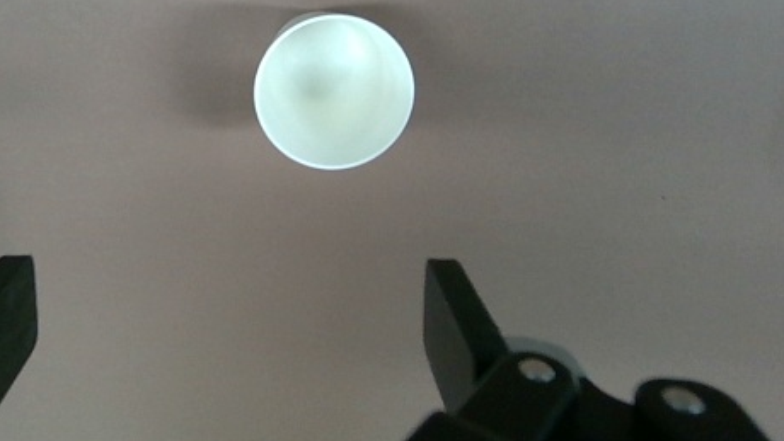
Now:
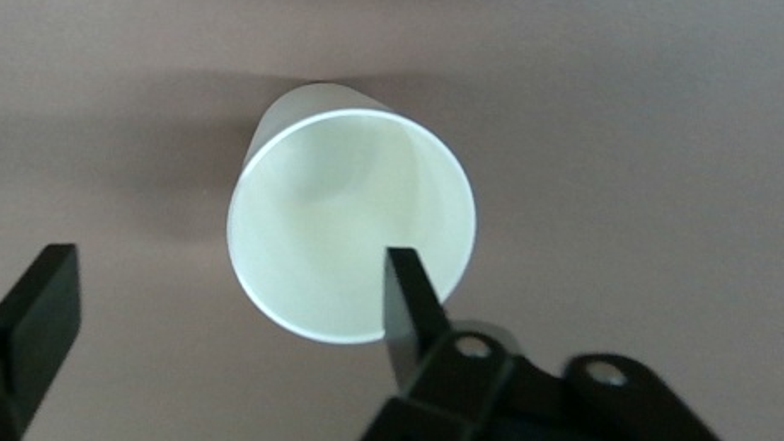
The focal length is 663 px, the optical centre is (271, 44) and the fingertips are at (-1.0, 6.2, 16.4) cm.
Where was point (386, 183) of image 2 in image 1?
[357, 71]
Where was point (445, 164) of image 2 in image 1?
[396, 55]
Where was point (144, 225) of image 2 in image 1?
[192, 116]
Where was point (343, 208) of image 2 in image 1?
[330, 92]
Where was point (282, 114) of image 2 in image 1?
[288, 25]
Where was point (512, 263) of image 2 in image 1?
[459, 140]
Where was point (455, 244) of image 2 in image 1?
[401, 110]
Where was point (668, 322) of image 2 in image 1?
[576, 188]
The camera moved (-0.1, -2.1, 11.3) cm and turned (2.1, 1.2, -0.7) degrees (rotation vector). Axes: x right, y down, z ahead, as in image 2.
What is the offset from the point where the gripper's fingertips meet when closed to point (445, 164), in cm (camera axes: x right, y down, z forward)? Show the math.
Same point in image 1: (396, 55)
Lens distortion: small
Corrected for the turn = (396, 55) rotated by (-2.1, -1.2, 0.7) degrees = (382, 81)
Shift in y = 81 - 164 = -83 px
Pixels from centre = 81 - 44 = 37 px
Depth = (focal length · move down - pixels from centre · move ahead) / shift = (663 · (-2.1) - 37 · 11.3) / (-83) = (-1392.3 - 418.1) / (-83) = -1810.4 / (-83) = 21.8 cm
Right of the camera = (x - centre x) · depth / focal length = (445 - 271) · 21.8 / 663 = 5.7 cm
Down from the camera = (y - centre y) · depth / focal length = (164 - 44) · 21.8 / 663 = 3.9 cm
From the fingertips = (right, down, depth) - fingertips = (5.7, 3.9, 21.8) - (-1.0, 6.2, 16.4) = (6.7, -2.3, 5.4) cm
Is that point where the fingertips would close? no
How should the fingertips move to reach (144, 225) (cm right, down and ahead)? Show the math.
Same point in image 1: (192, 116)
Lens distortion: small
Corrected for the turn = (192, 116) rotated by (-2.1, -1.2, 0.7) degrees = (176, 140)
Shift in y = 140 - 225 = -85 px
Pixels from centre = 140 - 44 = 96 px
Depth = (focal length · move down - pixels from centre · move ahead) / shift = (663 · (-2.1) - 96 · 11.3) / (-85) = (-1392.3 - 1084.8) / (-85) = -2477.1 / (-85) = 29.1 cm
Right of the camera = (x - centre x) · depth / focal length = (144 - 271) · 29.1 / 663 = -5.6 cm
Down from the camera = (y - centre y) · depth / focal length = (225 - 44) · 29.1 / 663 = 7.9 cm
From the fingertips = (right, down, depth) - fingertips = (-5.6, 7.9, 29.1) - (-1.0, 6.2, 16.4) = (-4.6, 1.7, 12.7) cm
Is that point where the fingertips would close? no
